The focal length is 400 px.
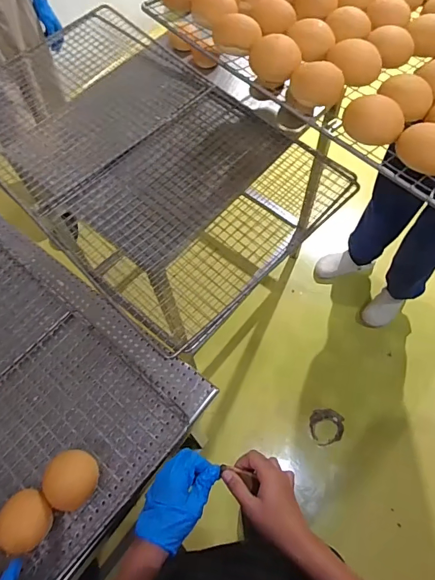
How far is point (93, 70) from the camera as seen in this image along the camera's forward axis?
3.408 ft

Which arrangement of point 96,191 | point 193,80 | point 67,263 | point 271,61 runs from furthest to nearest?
point 193,80 > point 96,191 > point 67,263 > point 271,61

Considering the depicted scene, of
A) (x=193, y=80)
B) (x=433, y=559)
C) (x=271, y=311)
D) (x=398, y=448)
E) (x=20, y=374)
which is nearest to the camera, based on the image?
(x=20, y=374)

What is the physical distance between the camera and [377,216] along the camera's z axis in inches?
59.47

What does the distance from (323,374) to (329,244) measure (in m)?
0.531

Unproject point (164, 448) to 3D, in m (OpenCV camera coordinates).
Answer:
(-0.082, 0.246, 0.623)

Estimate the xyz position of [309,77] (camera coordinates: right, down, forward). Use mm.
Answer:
(133, -308, 581)

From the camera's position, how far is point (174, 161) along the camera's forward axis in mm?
901

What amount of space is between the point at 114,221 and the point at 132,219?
1.47 inches

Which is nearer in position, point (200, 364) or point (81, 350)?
point (81, 350)

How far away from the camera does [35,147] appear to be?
0.930 meters

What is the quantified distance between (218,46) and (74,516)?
758 millimetres

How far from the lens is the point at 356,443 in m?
1.423

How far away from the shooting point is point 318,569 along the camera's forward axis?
0.424m

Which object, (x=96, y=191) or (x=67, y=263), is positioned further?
(x=96, y=191)

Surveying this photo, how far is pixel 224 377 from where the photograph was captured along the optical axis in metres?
1.514

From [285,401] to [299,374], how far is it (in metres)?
0.125

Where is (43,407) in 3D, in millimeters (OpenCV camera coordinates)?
(-290, 195, 668)

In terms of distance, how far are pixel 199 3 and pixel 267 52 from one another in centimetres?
14.9

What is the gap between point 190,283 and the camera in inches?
30.05

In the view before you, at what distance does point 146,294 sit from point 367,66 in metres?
0.527

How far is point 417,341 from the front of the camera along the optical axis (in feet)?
5.115

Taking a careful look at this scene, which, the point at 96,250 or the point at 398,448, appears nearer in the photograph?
the point at 96,250
